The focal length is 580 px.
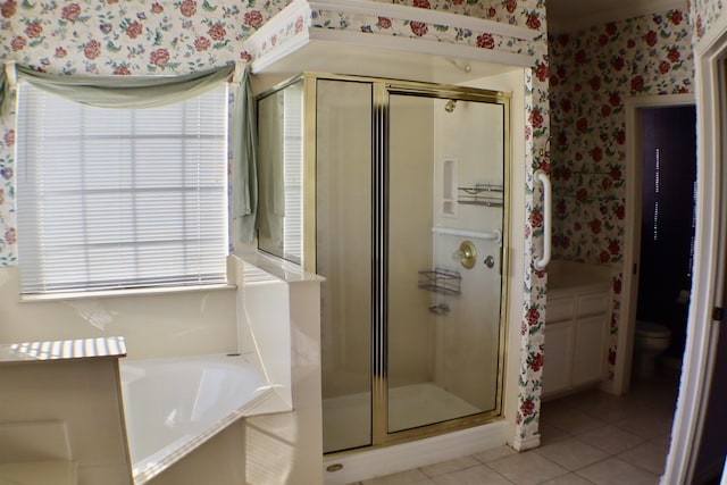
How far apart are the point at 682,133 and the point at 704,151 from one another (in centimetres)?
261

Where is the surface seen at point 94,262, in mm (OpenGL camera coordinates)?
(-1410, -107, -3025)

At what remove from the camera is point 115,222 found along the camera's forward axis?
9.98 feet

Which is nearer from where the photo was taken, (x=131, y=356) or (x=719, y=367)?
(x=719, y=367)

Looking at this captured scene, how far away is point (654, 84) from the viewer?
3787 mm

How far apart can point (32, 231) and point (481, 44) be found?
94.9 inches

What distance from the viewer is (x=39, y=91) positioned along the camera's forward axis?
9.40 ft

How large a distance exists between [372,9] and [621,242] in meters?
2.51

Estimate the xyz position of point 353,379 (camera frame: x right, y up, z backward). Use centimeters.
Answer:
(-5, -69, -290)

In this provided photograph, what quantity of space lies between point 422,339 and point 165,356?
140cm

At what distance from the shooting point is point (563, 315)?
3.74 metres

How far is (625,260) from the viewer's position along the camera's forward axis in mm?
3953

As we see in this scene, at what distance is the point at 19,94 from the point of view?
9.25ft

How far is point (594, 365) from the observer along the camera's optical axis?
3979mm

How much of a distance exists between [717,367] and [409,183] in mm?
1638

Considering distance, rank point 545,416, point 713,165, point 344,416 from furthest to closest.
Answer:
point 545,416 > point 344,416 > point 713,165

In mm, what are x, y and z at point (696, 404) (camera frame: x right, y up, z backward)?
(1437, -700, -2484)

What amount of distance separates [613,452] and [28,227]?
3.29 m

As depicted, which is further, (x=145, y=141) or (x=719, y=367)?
(x=145, y=141)

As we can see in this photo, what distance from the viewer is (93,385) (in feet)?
5.75

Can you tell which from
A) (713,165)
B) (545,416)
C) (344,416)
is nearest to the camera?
(713,165)

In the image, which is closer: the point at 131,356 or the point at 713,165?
the point at 713,165

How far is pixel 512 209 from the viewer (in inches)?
124
